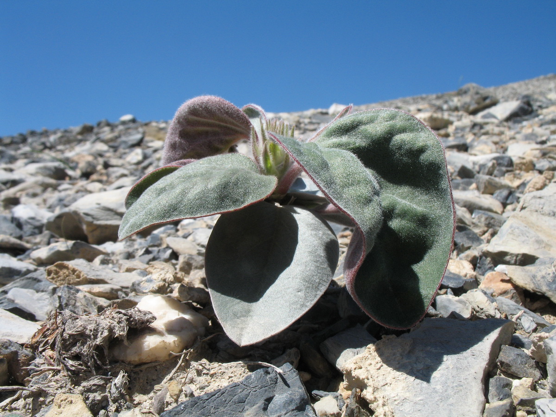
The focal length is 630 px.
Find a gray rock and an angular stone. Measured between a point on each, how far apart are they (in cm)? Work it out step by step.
Gray rock: at (91, 217), depth ≈ 34.8 cm
Angular stone: at (87, 274), depth ≈ 25.9 cm
Offset in the image plane ≈ 3.4 cm
Depth offset = 34.8 - 25.9 = 8.9 cm
Distance = sqrt(offset in the image plane^2 + depth offset^2) = sqrt(3.4^2 + 8.9^2) = 9.5 cm
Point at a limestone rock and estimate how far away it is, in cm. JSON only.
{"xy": [163, 331], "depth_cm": 20.4}
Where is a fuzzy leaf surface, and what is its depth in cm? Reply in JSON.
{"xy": [403, 211], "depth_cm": 19.5}
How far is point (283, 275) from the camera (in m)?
0.195
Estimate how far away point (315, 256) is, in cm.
19.8
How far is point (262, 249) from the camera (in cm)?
20.5
